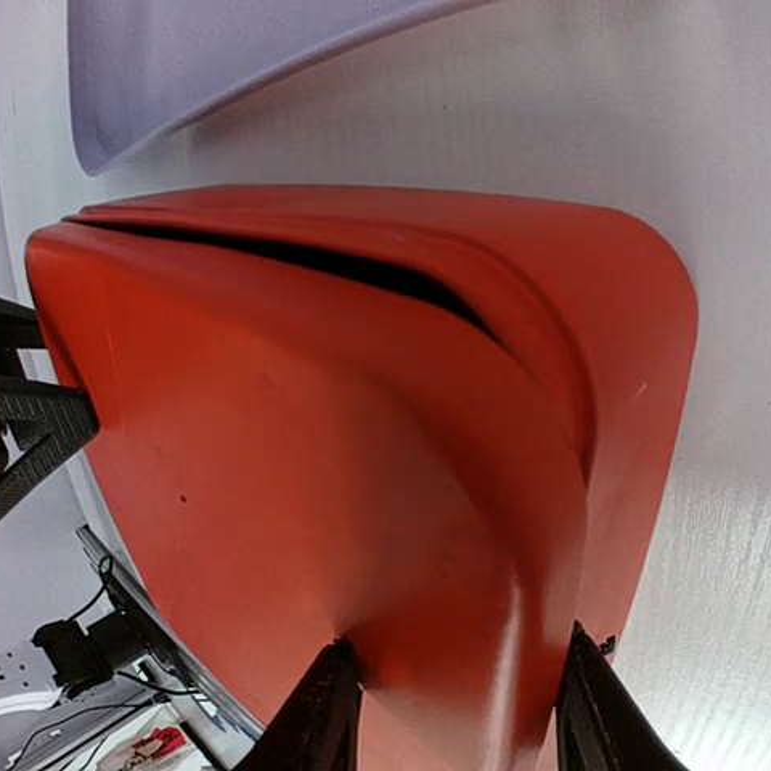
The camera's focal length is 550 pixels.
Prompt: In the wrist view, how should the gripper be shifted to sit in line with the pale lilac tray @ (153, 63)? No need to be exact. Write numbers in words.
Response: left: one hundred twenty-three millimetres and up: one hundred twenty-nine millimetres

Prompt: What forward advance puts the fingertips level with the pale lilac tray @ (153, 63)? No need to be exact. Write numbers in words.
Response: one hundred sixty millimetres

